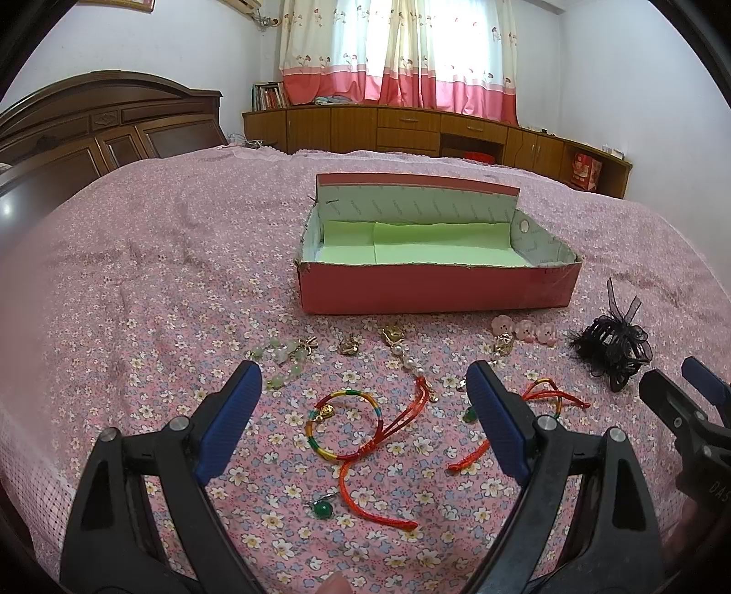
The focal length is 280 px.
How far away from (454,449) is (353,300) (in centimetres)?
13.8

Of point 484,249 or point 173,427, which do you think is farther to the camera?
point 484,249

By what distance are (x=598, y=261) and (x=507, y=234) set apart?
0.567 feet

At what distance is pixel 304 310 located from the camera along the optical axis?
0.777 ft

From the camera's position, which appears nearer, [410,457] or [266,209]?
[410,457]

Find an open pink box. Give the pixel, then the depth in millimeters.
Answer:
(434,286), 223 millimeters

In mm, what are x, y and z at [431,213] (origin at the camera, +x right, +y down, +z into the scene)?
(93, -103, 355)

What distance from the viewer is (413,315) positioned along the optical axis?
0.238 meters

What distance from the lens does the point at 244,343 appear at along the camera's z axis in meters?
0.206

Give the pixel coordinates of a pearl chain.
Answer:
(407, 361)

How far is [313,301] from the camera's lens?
22.9 cm

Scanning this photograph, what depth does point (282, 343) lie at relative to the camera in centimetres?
20.9

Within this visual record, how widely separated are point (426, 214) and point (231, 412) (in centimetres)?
33.7

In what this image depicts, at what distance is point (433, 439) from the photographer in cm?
14.6

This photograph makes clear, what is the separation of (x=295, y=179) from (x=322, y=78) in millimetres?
2187

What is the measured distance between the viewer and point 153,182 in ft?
1.795

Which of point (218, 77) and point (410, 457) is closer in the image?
point (410, 457)

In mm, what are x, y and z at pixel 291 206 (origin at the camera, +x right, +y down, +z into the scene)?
(-121, -148, 461)

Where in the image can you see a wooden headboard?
[92, 133]

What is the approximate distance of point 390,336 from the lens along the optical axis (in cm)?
21.7
